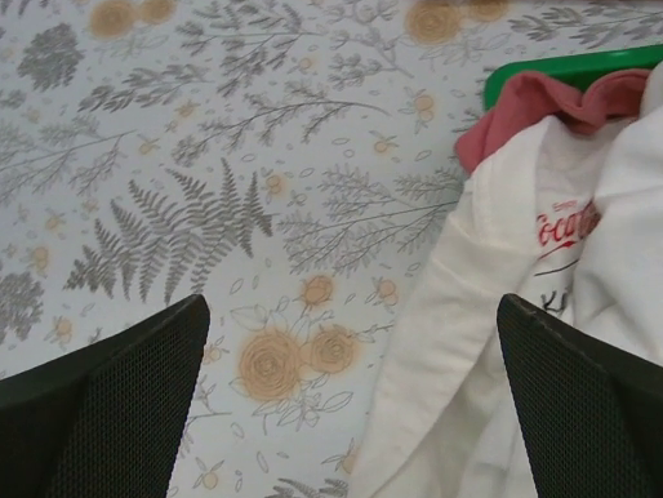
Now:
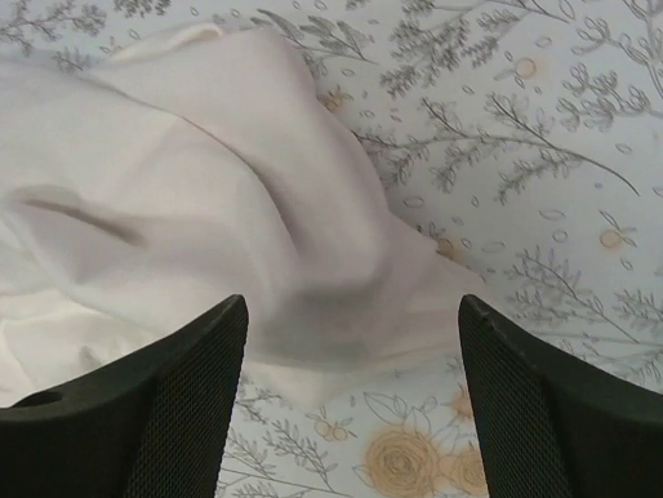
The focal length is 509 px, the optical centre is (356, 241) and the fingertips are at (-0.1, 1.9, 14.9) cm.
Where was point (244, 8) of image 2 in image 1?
[124, 69]
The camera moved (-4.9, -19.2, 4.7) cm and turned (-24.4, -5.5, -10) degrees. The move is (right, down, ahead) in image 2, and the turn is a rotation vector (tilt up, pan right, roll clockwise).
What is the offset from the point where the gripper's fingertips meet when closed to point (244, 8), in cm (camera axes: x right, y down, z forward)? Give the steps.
In image 1: (124, 69)
Lens distortion: small
Without the rotation = (124, 69) rotated by (24.4, 5.5, 10) degrees = (184, -268)
Shift in y = -268 - 8 = -276 px
Pixels from centre = -268 - 241 = -509 px
Depth = (focal length * move down - pixels from centre * move ahead) / shift = (509 * (-19.2) - (-509) * 4.7) / (-276) = (-9772.8 - (-2392.3)) / (-276) = -7380.5 / (-276) = 26.7 cm
Right of the camera ~ -5.9 cm
Down from the camera ~ -12.4 cm
Offset = (right, down, depth) - fingertips = (-5.9, -12.4, 26.7) - (-0.1, 1.9, 14.9) = (-5.8, -14.3, 11.8) cm
Between the fingers? no
